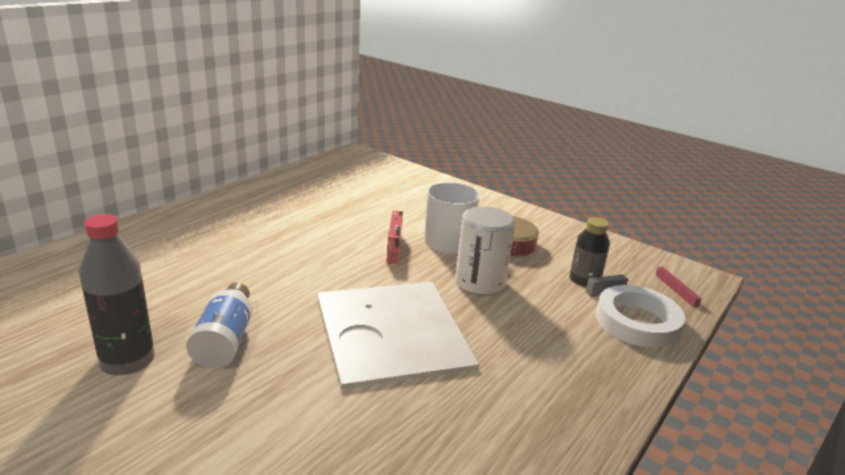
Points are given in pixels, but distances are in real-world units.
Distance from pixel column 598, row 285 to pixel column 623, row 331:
0.102 meters
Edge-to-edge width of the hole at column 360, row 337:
0.055 meters
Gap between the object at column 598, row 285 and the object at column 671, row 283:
0.080 meters
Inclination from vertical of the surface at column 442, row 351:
90 deg
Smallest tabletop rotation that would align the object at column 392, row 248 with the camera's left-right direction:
88 deg
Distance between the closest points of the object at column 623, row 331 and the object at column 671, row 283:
0.049 meters
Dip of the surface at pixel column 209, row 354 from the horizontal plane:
90 deg
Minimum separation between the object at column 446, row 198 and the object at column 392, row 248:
0.037 meters
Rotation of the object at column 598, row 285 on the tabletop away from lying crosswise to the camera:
18 deg
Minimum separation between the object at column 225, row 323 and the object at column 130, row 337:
0.044 meters
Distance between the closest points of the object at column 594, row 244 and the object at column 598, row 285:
0.010 meters
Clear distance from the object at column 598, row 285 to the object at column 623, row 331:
0.012 meters
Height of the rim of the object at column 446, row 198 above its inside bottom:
0.085 meters
